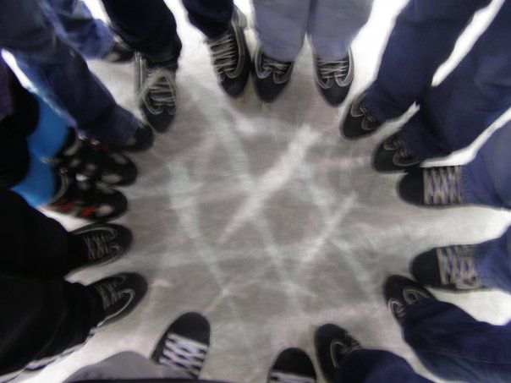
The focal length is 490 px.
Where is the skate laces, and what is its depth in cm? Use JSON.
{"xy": [184, 354], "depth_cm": 93.7}
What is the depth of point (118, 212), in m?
1.013
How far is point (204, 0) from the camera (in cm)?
86.1
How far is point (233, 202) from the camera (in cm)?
102.6
